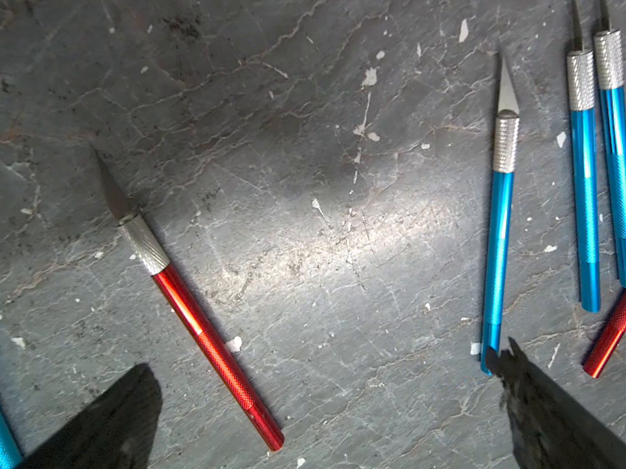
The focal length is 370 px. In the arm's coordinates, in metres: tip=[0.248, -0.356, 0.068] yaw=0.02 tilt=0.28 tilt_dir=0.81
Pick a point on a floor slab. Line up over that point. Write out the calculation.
Floor slab: at (355, 231)
Spot straight below the gripper: (306, 279)
Offset right in the image ≈ 0.019 m
Offset up in the image ≈ 0.019 m
Image right, in the arm's axes = (cos(yaw), sin(yaw)) = (cos(0.02), sin(0.02)) = (1.000, 0.020)
Image up, in the arm's axes = (-sin(yaw), cos(yaw)) = (-0.020, 1.000)
Move = offset right × image right + offset up × image up = 0.019 × (1.000, 0.020) + 0.019 × (-0.020, 1.000) = (0.019, 0.019) m
Goal = tip + move = (0.248, -0.356) + (0.019, 0.019) = (0.267, -0.337) m
Length of the move = √(0.019² + 0.019²) = 0.027 m
Already lined up (within 0.02 m)? 0.027 ≥ 0.02, so no
